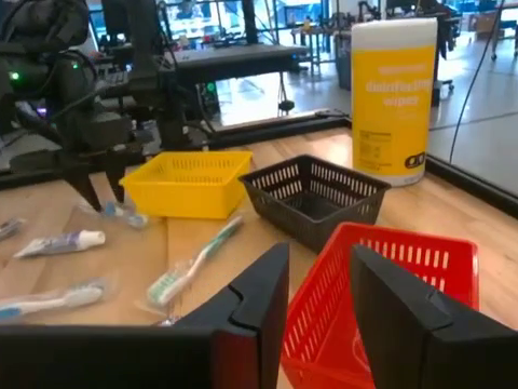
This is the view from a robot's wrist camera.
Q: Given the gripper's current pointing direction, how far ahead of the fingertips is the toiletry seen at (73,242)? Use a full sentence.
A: The along-axis distance from the fingertips to the toiletry seen at (73,242) works out to 273mm.
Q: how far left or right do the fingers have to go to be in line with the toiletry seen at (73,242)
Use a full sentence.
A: Lining my fingers up with the toiletry seen at (73,242) takes a sideways move of 273mm to the left.
